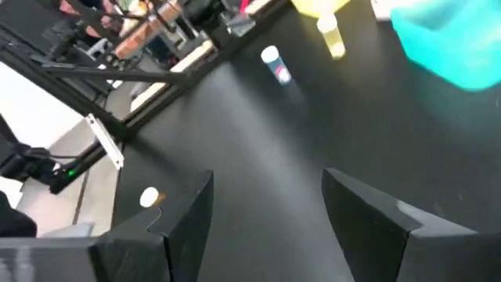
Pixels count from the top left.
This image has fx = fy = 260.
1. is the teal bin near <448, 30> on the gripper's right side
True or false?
true
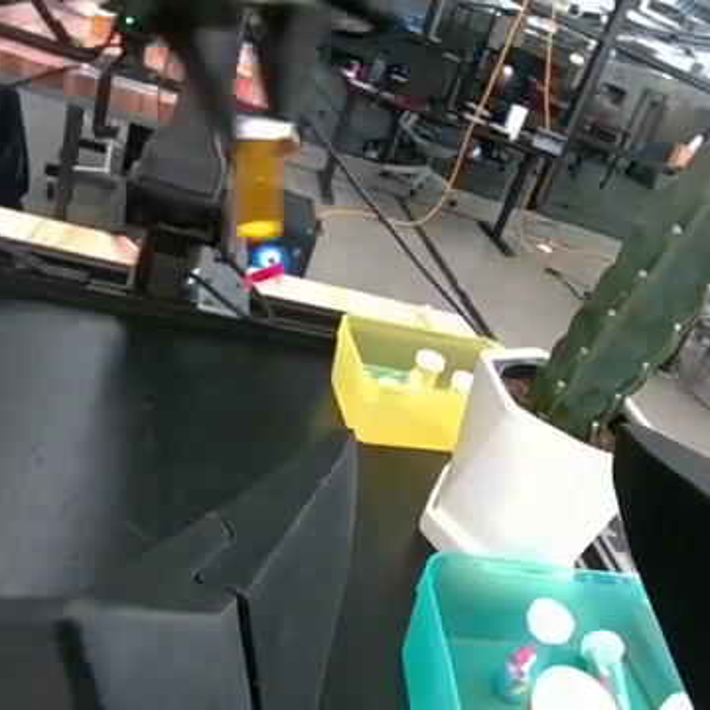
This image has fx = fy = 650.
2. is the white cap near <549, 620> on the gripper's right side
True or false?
true
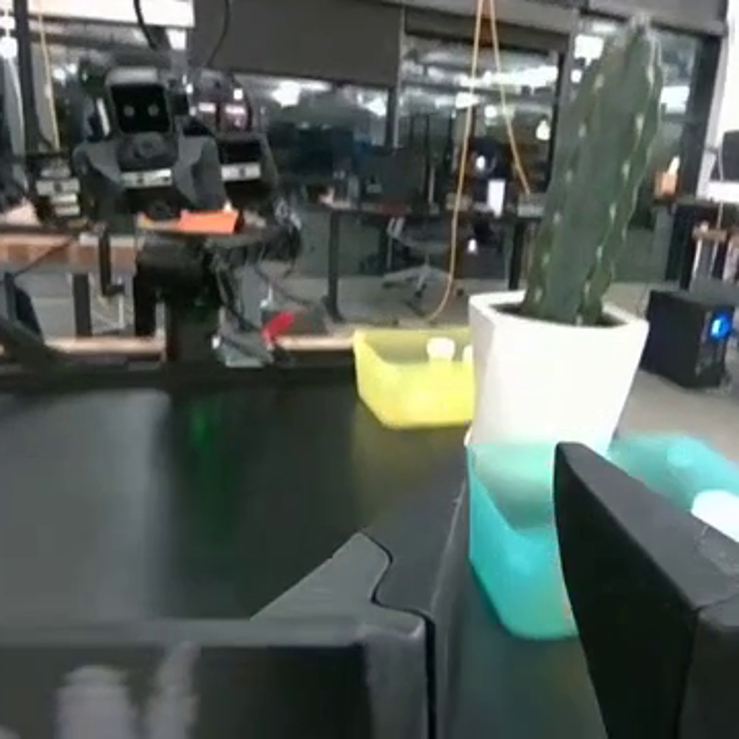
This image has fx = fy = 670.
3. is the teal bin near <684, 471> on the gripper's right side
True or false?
true
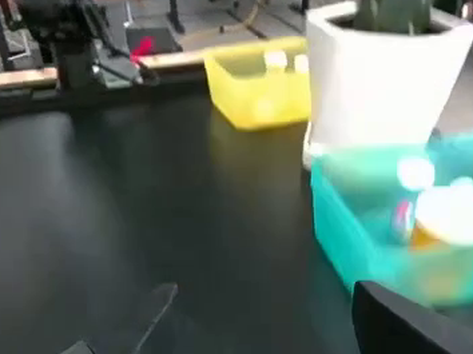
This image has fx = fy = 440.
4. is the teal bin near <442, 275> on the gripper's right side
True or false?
true
